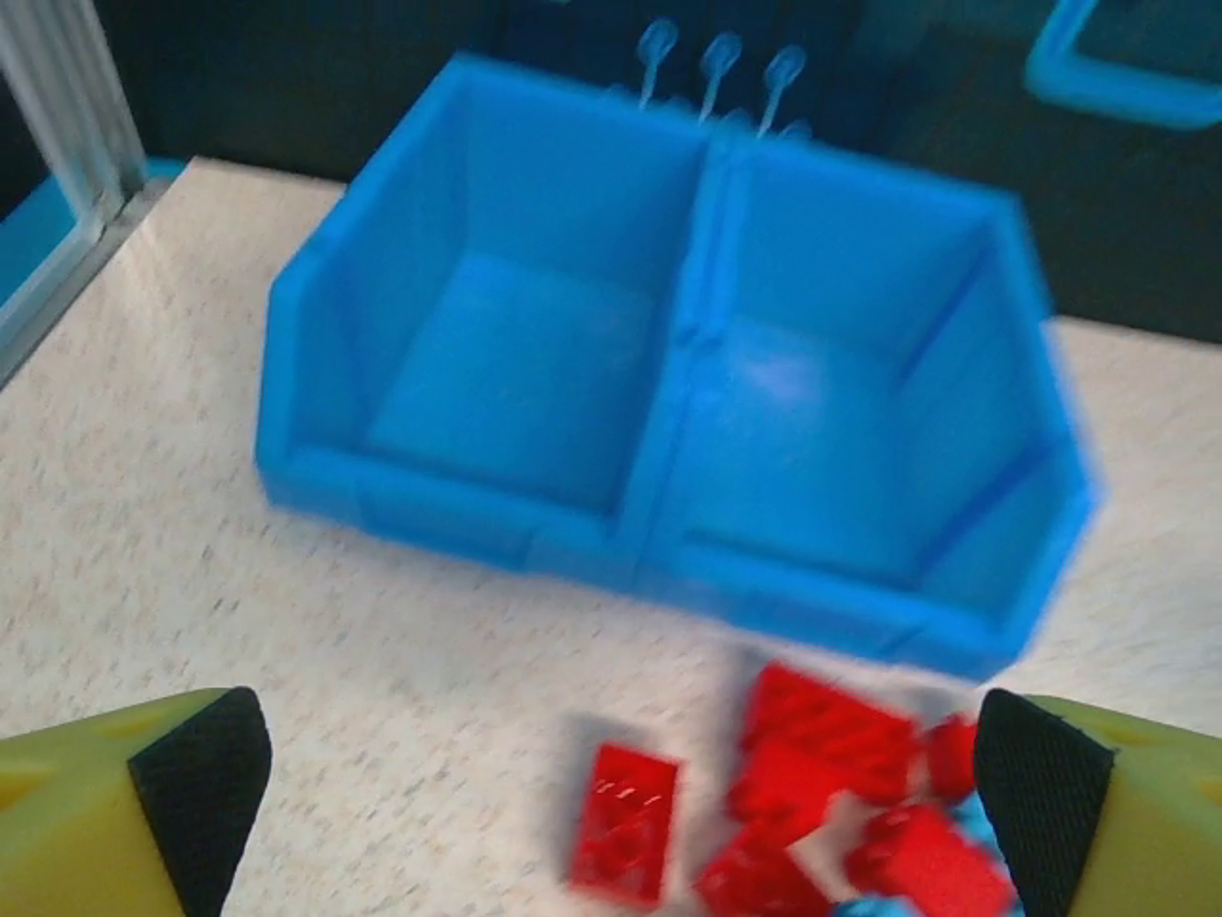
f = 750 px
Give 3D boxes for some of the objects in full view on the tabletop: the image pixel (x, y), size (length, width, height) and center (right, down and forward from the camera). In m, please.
blue plastic bin: [800, 392]; [0.303, 0.234, 0.112]; [0.033, -0.049, 0.355] m

